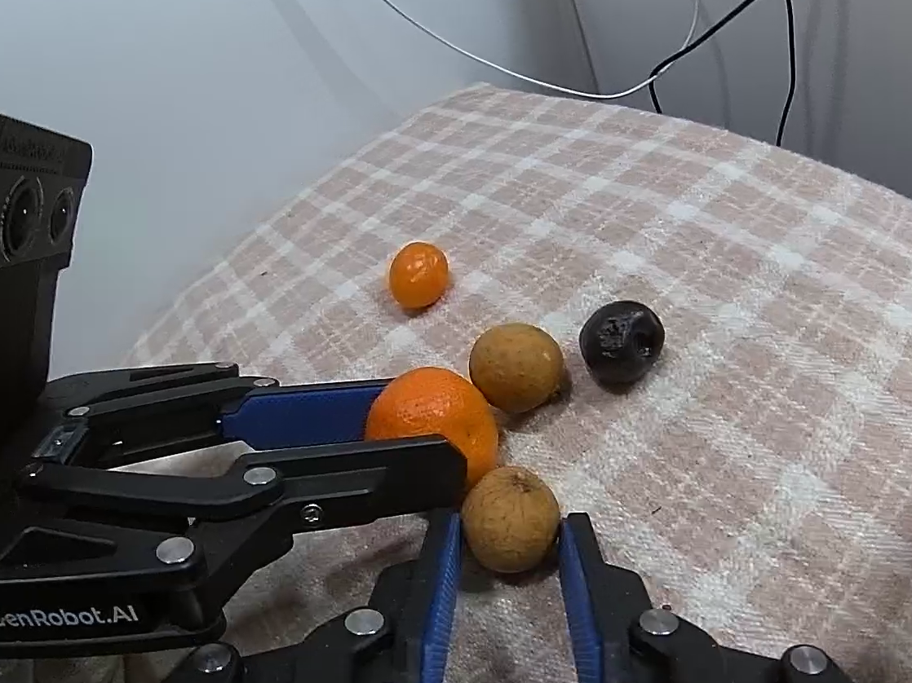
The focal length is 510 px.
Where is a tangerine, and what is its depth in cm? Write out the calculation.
Position in the image: (431, 416)
Opposite edges: (382, 391), (499, 450)
Apparent size = sqrt((499 - 382)^2 + (450 - 391)^2) = 131 px
True size: about 3.5 cm
Distance = focal length * true size / apparent size = 510 * 3.5 / 131 = 13.6 cm
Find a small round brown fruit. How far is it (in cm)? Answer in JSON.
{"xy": [508, 528], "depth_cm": 11.7}
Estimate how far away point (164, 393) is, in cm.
13.1
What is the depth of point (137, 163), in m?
0.244
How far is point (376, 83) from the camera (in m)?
0.327
